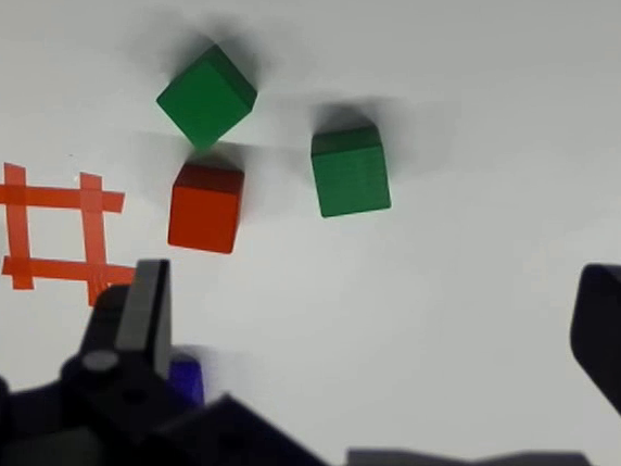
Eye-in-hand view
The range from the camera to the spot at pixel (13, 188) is 0.587 meters.
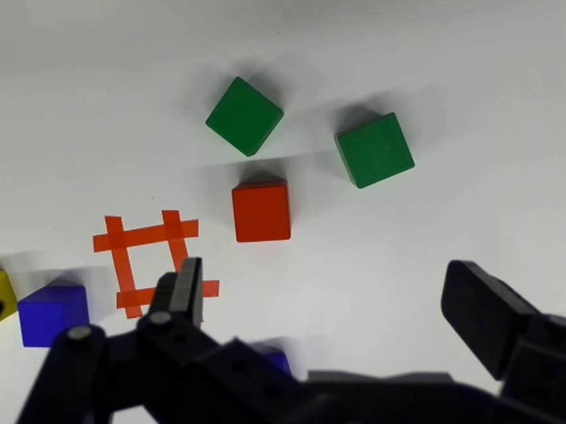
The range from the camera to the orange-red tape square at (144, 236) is 0.456 meters.
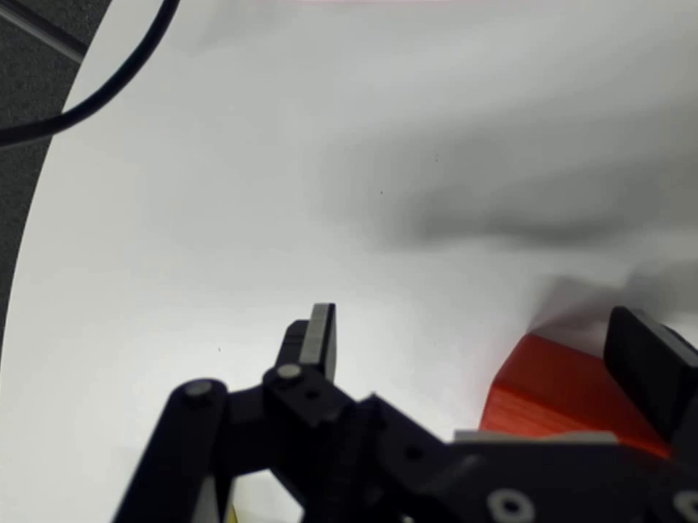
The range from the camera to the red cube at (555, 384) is 0.155 meters.
